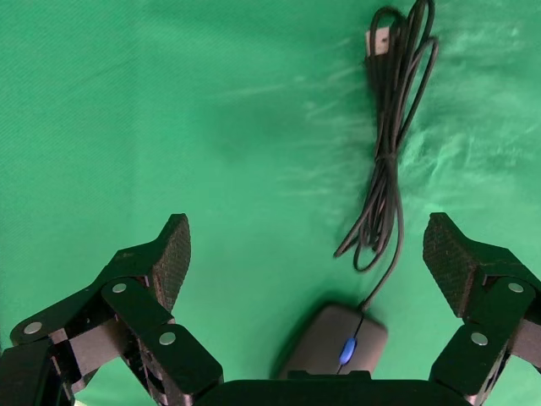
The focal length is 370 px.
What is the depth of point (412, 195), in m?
0.237
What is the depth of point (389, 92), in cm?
20.6
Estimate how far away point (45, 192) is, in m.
0.225
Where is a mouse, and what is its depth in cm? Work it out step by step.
Pixel: (338, 342)
Edges: (296, 341), (387, 336)
Span in pixels = √((387 - 296)² + (341 - 336)²) = 91 px
Actual span ≈ 6.5 cm
Distance = focal length × actual span / span in pixels = 370 × 6.5 / 91 = 26.4 cm
